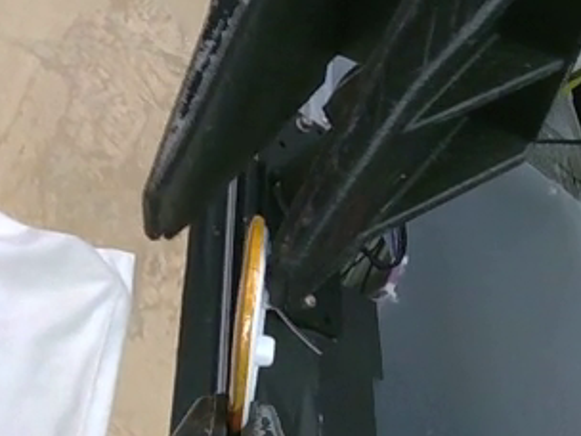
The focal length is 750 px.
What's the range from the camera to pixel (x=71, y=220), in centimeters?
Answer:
Pixel (x=71, y=220) is at a depth of 41.4 centimeters.
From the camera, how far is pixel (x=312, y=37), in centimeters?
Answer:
Along the camera's viewing axis, pixel (x=312, y=37) is 15.5 centimeters out.
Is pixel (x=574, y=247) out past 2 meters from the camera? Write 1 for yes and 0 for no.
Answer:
0
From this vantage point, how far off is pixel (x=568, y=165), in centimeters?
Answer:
Along the camera's viewing axis, pixel (x=568, y=165) is 104.0 centimeters out.
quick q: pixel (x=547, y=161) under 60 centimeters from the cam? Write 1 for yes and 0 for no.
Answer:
0
